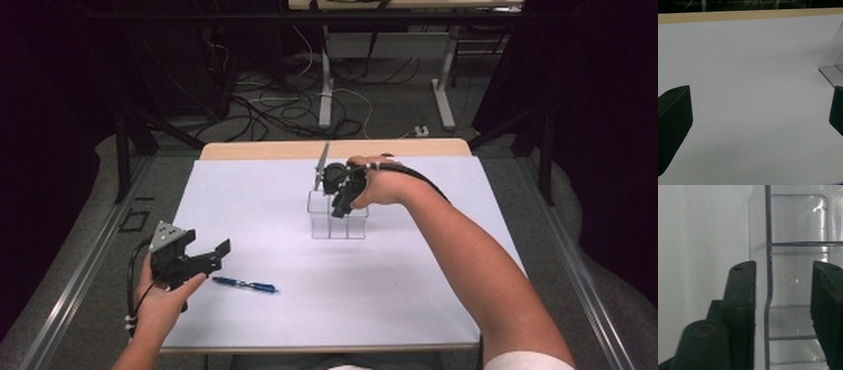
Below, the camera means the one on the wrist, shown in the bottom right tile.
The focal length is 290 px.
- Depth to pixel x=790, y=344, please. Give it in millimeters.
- approx. 209 millimeters
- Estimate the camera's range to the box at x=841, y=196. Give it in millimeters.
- approx. 206 millimeters
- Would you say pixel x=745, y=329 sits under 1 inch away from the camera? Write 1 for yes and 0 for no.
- 0
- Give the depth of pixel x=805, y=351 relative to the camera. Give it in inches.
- approx. 8.3 inches
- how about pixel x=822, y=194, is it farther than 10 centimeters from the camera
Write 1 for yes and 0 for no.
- 1
